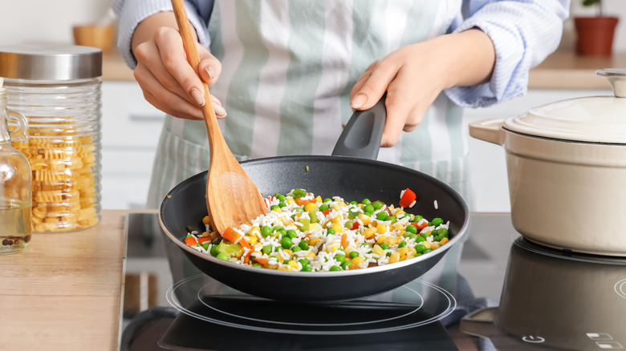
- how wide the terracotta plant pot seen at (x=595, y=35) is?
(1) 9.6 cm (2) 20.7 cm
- (1)
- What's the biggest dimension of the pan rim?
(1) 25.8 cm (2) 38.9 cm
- (1)
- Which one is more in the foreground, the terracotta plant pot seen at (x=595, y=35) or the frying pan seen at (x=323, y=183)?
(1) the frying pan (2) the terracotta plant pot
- (1)
